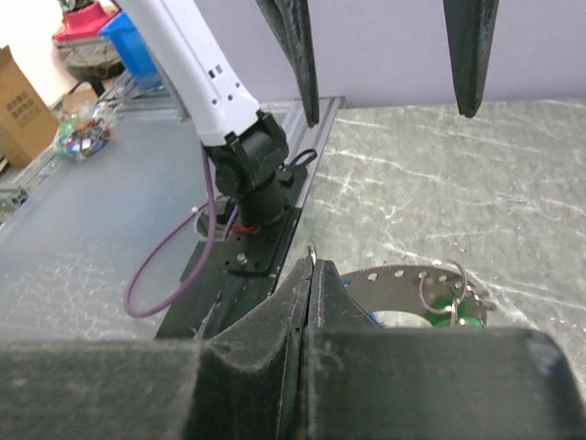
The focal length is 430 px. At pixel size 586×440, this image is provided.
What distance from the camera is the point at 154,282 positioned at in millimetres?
556

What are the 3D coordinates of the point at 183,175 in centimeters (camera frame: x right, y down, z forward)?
(-17.5, -7.3, 71.0)

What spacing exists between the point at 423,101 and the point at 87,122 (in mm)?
622

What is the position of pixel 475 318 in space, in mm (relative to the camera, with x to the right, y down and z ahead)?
(182, 98, 412)

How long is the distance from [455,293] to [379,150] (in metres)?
0.274

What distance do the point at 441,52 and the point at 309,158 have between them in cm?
26.5

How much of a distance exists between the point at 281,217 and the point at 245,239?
5.4 cm

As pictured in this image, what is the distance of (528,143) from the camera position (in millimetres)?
567

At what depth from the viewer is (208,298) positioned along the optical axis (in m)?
0.514

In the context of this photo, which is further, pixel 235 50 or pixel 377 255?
pixel 235 50

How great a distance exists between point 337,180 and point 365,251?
0.143 metres

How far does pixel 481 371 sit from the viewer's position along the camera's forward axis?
0.031m

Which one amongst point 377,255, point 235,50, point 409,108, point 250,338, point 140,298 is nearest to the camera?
point 250,338

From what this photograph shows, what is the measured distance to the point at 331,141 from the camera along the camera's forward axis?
2.243 ft

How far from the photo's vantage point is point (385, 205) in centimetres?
55.3

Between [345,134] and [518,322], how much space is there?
397 millimetres

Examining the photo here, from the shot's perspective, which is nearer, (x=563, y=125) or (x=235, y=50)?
(x=563, y=125)

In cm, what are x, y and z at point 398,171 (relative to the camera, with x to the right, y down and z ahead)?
(15.0, -6.9, 59.5)

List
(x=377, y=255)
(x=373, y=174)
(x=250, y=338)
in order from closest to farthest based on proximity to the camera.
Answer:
(x=250, y=338) < (x=377, y=255) < (x=373, y=174)

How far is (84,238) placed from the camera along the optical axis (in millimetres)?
658

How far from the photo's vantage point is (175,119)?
2.790 ft

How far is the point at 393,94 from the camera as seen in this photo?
0.721m

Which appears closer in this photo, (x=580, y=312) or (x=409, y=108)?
(x=580, y=312)
